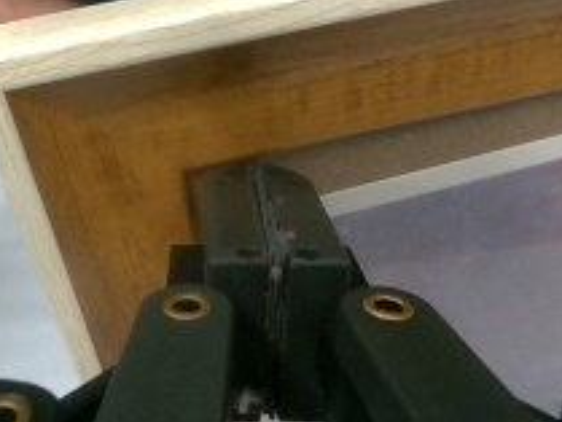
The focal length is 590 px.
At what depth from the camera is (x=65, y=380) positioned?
247 mm

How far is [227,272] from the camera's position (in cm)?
7.9

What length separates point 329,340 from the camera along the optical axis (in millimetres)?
79

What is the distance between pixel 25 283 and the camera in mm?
275

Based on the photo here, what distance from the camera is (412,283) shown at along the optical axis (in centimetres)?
14.6

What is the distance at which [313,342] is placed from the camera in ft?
0.27

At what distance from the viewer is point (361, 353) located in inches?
2.70

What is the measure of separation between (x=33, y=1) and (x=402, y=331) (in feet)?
0.36

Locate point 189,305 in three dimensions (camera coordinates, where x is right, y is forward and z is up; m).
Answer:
(-0.012, 0.075, -0.012)

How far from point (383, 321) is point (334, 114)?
0.05m

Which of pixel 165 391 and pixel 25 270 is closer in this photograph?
pixel 165 391

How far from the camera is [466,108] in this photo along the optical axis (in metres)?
0.13

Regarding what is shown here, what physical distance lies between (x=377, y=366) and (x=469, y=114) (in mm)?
78

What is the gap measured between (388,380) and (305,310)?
0.064 ft

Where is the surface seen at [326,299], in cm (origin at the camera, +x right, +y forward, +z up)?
(0.6, 8.0, -1.2)

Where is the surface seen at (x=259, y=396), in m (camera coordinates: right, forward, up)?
(-0.003, 0.085, -0.027)

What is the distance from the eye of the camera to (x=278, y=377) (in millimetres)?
83

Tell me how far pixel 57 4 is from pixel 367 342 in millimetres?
105
